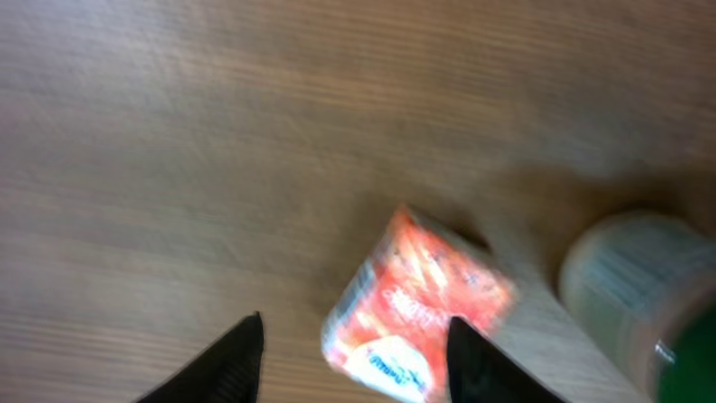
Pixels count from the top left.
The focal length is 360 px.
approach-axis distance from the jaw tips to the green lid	0.6 centimeters
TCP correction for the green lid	right 10.2 centimeters, down 2.6 centimeters
